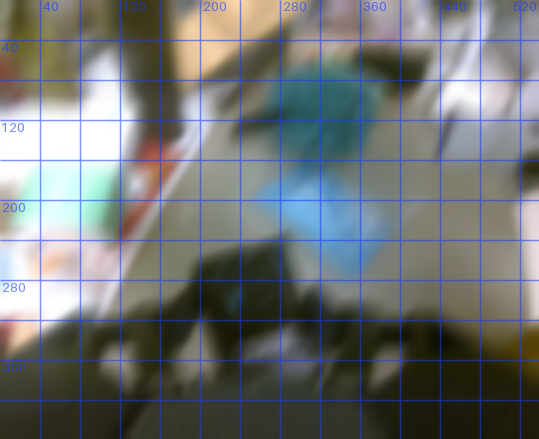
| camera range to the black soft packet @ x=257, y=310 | 133 mm |
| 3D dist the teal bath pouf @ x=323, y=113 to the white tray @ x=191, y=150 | 149 mm |
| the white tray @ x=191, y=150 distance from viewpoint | 330 mm |
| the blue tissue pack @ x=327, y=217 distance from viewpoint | 292 mm |
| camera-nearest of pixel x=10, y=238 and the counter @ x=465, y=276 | pixel x=10, y=238 |
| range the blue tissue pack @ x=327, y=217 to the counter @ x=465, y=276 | 167 mm |
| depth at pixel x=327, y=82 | 291 mm |
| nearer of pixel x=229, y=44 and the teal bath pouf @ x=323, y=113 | the teal bath pouf @ x=323, y=113 |
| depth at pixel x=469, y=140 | 192 mm |
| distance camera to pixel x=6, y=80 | 291 mm |
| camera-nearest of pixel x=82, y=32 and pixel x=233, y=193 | pixel x=233, y=193 |
